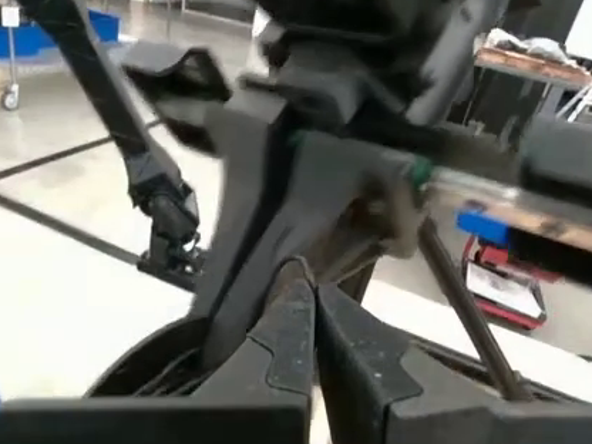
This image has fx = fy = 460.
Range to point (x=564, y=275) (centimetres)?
It's about 14.2 centimetres away.
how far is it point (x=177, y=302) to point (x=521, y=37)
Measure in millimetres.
Close to 1872 millimetres.
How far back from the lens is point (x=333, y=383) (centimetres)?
Depth: 8.5 centimetres.
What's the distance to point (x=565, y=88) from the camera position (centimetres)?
The depth is 196.2 centimetres.
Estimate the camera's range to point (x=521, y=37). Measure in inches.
The camera is 82.5 inches from point (x=521, y=37).
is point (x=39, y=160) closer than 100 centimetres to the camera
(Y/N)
N
